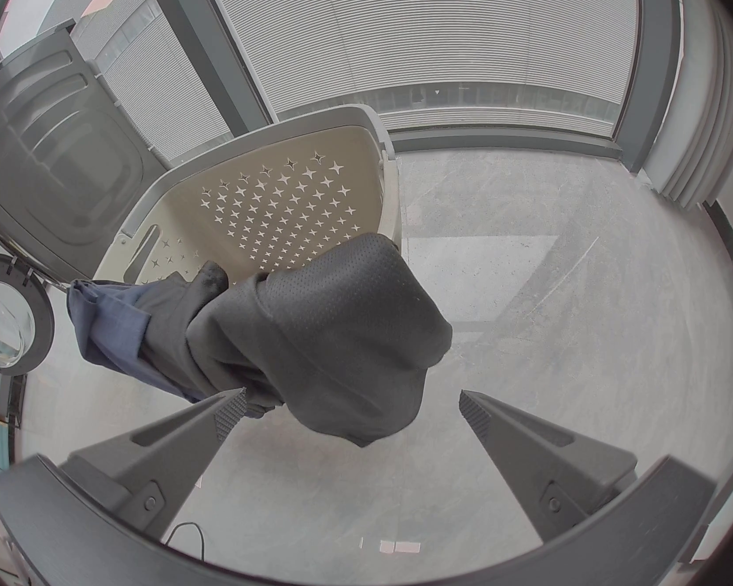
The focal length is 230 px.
[request] Is it point 544,353 or point 323,82 that's closer to the camera?
[reply] Point 544,353
[request] Determine whether point 217,200 is positioned farther from the camera than point 427,125.
[reply] No
[request] Is the distance from the camera to point 293,251 smaller than the distance from the camera to point 333,94?
[reply] Yes
[request] At what distance from the camera does point 264,124 appear?
[reply] About 66.0 cm
